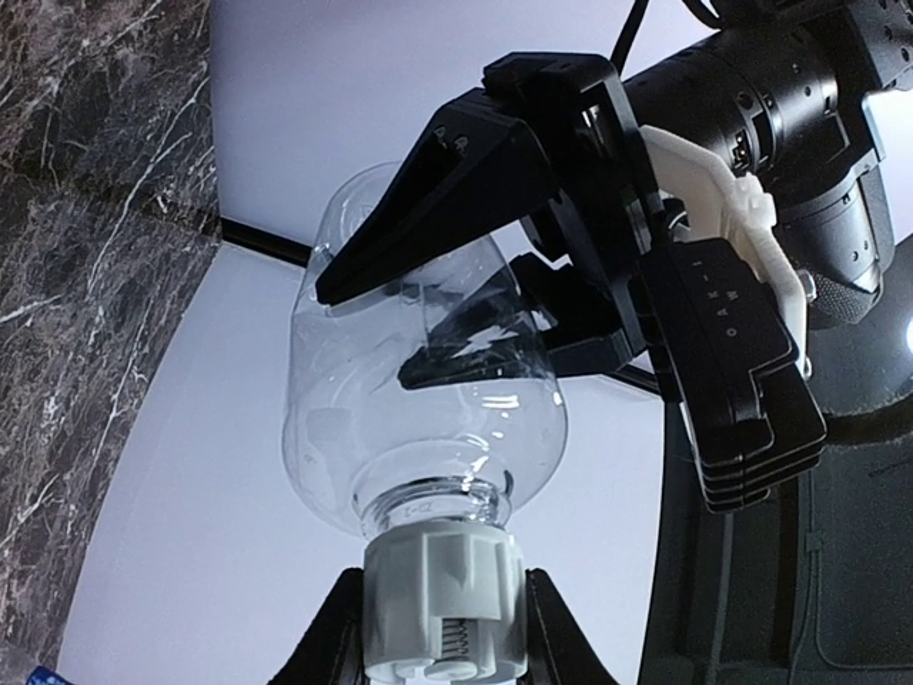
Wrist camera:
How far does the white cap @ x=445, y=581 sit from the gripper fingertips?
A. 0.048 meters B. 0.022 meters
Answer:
B. 0.022 meters
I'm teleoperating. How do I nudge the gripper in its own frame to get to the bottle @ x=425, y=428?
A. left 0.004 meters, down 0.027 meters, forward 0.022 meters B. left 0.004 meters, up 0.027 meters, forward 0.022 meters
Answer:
B. left 0.004 meters, up 0.027 meters, forward 0.022 meters
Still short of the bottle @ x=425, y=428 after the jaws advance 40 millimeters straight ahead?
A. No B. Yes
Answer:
A. No
